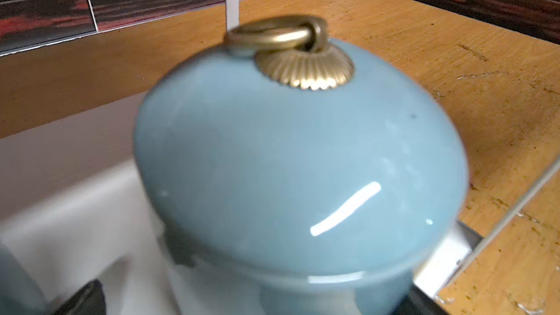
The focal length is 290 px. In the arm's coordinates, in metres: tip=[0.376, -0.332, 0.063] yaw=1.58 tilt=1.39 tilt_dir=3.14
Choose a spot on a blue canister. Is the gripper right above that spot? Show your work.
Blue canister: pixel (299, 154)
Going straight down, the gripper lands at: (242, 293)
Gap right in the picture ≈ 0.008 m
Gap up in the picture ≈ -0.007 m (measured in the arm's xy plane; from this camera angle, the point appears above the landing spot)
Picture right, in the arm's axes = (cos(yaw), sin(yaw)) = (cos(1.58), sin(1.58)) = (-0.009, 1.000)
Picture up, in the arm's axes = (-sin(yaw), cos(yaw)) = (-1.000, -0.009)
Move = gap right * picture right + gap up * picture up = 0.008 * (-0.009, 1.000) + (-0.007) * (-1.000, -0.009) = (0.007, 0.008) m
Goal = tip + move = (0.376, -0.332) + (0.007, 0.008) = (0.383, -0.324) m
Distance to move = sqrt(0.007^2 + 0.008^2) = 0.011 m
Lined up (within 0.02 m)? 0.011 < 0.02, so yes
